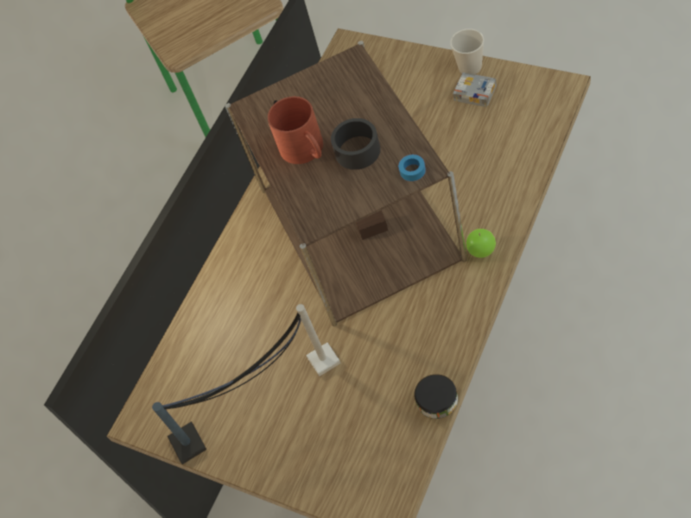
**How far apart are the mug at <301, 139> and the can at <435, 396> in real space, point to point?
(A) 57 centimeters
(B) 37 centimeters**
(A)

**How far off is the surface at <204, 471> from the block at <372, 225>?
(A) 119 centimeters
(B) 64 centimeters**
(B)

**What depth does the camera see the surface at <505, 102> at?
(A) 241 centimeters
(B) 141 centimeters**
(A)

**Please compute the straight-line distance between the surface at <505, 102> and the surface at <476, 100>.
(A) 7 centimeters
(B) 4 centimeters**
(A)

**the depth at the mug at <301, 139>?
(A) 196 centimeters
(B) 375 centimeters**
(A)

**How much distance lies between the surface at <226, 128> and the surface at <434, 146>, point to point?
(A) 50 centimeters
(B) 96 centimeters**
(A)

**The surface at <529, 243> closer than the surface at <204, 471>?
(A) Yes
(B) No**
(B)

